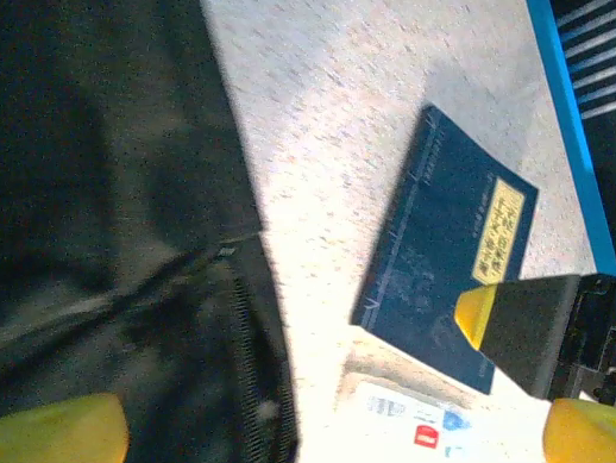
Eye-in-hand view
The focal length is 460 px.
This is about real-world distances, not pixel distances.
Question: How far would I have to move to get from the spot at pixel (168, 31) to the spot at pixel (205, 401) in a straight line?
Answer: 13.4 cm

Question: In three-dimensional space, how far apart are the spot at pixel (384, 336) and the spot at pixel (506, 69)?
Answer: 30.1 cm

Question: Which is the more distant of the spot at pixel (384, 336) and the spot at pixel (551, 57)?
Answer: the spot at pixel (551, 57)

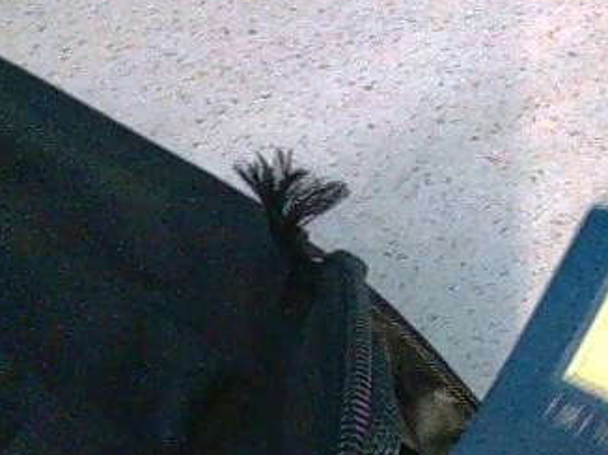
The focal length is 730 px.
Question: How far would I have to move to get from the spot at pixel (370, 55) to the spot at pixel (472, 127) in a straight line?
Answer: 7.4 cm

Question: In three-dimensional space, how far apart are the spot at pixel (36, 381) and the spot at pixel (301, 40)?
Answer: 24.4 cm

Question: Which is the more distant of the spot at pixel (36, 381) and the spot at pixel (370, 55)?
Answer: the spot at pixel (370, 55)

